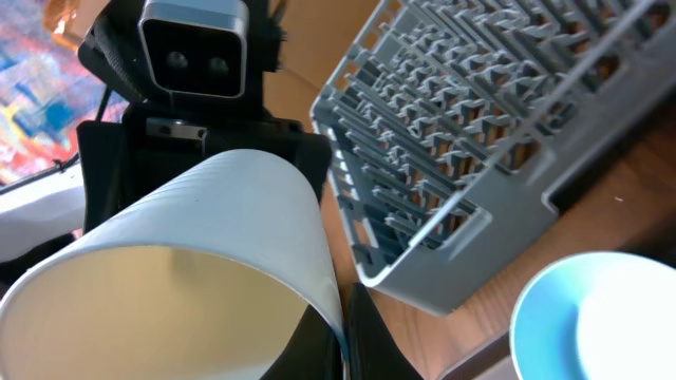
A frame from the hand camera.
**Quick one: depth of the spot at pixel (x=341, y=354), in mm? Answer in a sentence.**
It's 65mm away.

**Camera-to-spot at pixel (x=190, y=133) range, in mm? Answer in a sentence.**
The depth is 189mm.

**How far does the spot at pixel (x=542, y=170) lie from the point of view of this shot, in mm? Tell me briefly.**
About 279mm.

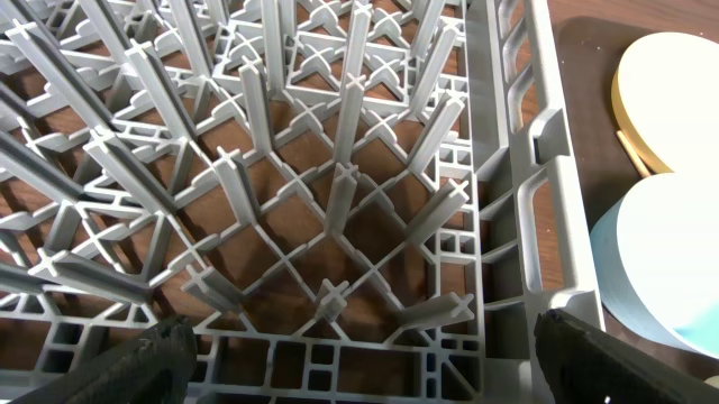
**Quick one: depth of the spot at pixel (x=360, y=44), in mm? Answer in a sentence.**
It's 227mm away.

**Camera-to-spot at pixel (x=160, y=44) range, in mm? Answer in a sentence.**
The depth is 276mm.

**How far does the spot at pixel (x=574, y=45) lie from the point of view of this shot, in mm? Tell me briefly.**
About 356mm.

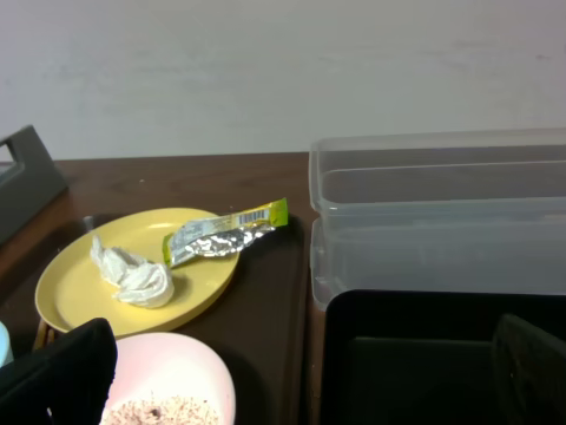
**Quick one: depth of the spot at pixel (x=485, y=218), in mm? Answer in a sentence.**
It's 409mm away.

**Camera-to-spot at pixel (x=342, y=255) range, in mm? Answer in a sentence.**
The depth is 381mm.

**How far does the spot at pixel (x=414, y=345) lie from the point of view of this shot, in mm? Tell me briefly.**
About 286mm.

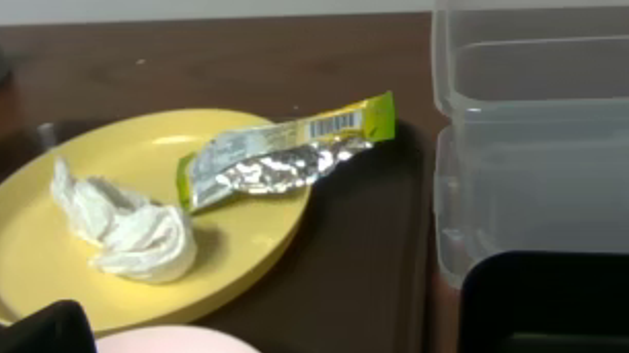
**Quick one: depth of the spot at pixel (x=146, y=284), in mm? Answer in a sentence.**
It's 355mm away.

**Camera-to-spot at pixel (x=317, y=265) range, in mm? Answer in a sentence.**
The depth is 353mm.

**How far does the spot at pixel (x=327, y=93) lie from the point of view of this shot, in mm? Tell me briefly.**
About 499mm.

